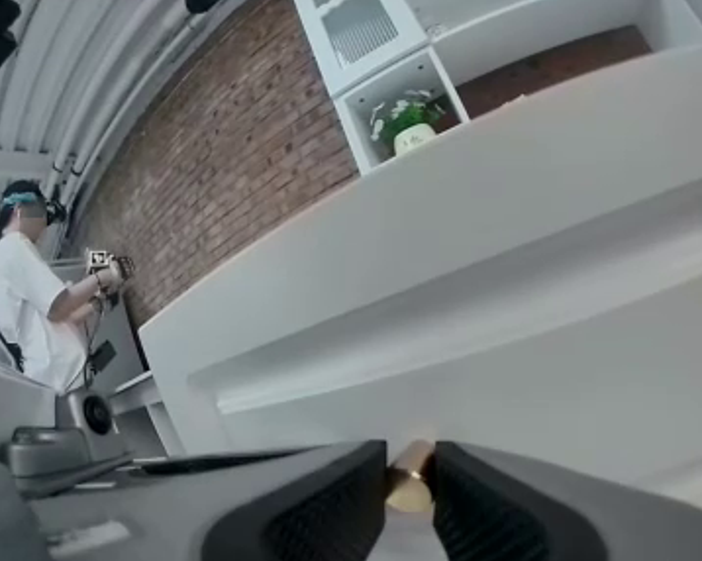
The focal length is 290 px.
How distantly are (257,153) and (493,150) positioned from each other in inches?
56.77

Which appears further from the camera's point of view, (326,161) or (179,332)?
(326,161)

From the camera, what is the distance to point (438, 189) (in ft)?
0.319

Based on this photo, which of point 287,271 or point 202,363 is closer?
point 287,271

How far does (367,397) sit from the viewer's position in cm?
11.6

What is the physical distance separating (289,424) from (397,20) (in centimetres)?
93.4

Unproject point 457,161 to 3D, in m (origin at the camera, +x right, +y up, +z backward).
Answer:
(0.036, 0.042, -0.094)

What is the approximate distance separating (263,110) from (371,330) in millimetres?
1506

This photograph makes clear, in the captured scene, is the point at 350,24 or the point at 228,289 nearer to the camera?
the point at 228,289

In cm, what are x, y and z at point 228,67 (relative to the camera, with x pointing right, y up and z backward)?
(-70.7, 115.0, -142.6)

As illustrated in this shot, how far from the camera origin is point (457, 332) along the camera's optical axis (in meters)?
0.102

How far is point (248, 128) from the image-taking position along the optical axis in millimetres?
1357

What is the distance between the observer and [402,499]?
8.9 cm

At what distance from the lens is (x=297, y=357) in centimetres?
13.3

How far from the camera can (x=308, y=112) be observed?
1191 mm

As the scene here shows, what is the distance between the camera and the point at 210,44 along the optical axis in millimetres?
1511

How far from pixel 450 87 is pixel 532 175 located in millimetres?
706
